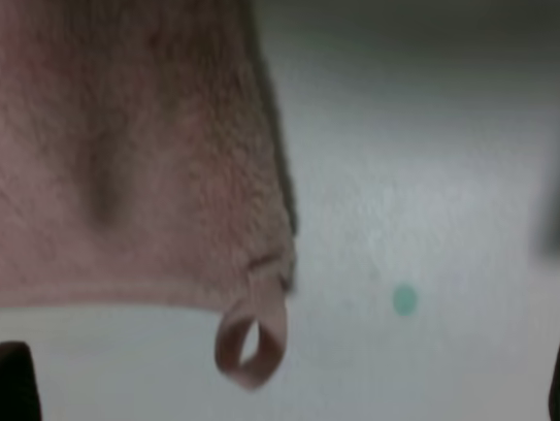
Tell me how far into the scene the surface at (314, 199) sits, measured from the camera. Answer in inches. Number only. 5.7
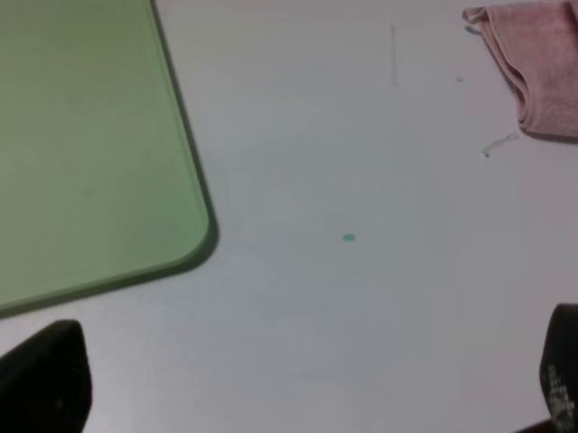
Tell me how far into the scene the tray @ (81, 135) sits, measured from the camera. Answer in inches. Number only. 18.5
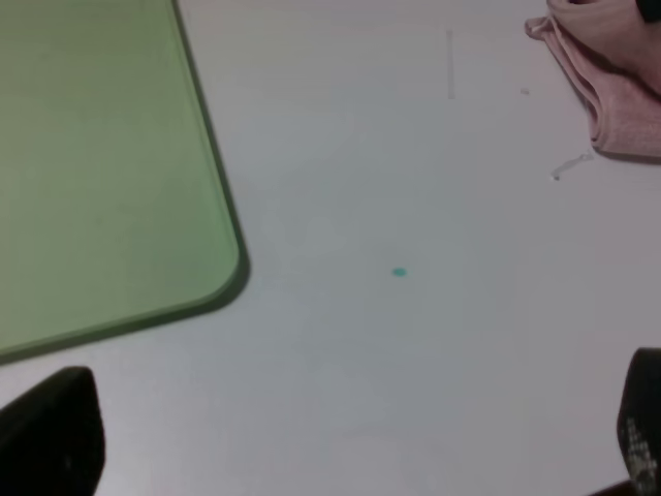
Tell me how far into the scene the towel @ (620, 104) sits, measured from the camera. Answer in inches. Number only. 17.9
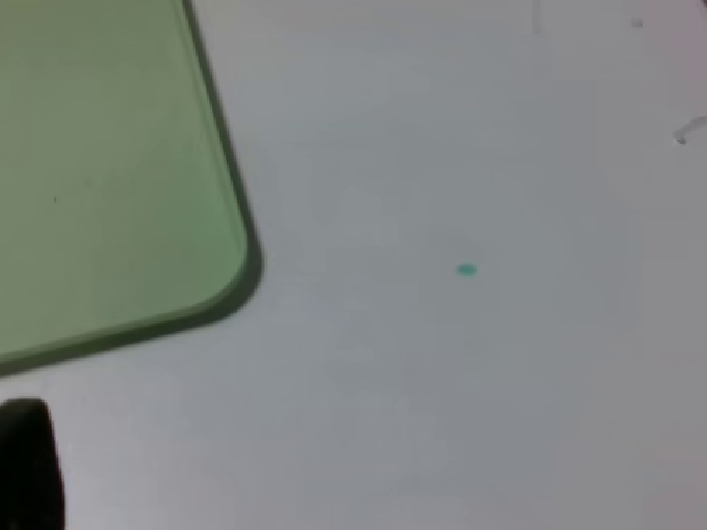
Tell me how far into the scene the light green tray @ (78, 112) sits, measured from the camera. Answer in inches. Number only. 18.5
